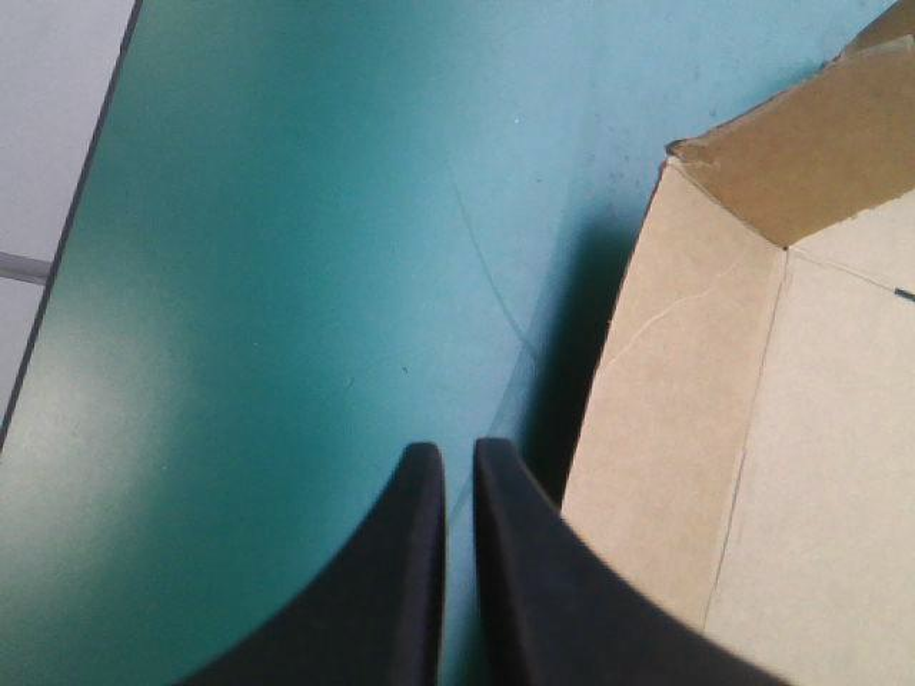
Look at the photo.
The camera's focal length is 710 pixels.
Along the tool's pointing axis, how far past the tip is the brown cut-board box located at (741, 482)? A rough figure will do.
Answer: The forward offset of the brown cut-board box located at (741, 482) from the gripper's fingertips along the approach axis is 7 in.
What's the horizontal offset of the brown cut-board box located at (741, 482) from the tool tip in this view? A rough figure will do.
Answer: Laterally, the brown cut-board box located at (741, 482) lies away from the gripper tips by 5 in to the right.
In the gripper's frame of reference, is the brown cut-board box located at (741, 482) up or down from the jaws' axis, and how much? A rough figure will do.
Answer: The gripper's vertical error to the brown cut-board box located at (741, 482), expressed in its own frame, is 5 in down.
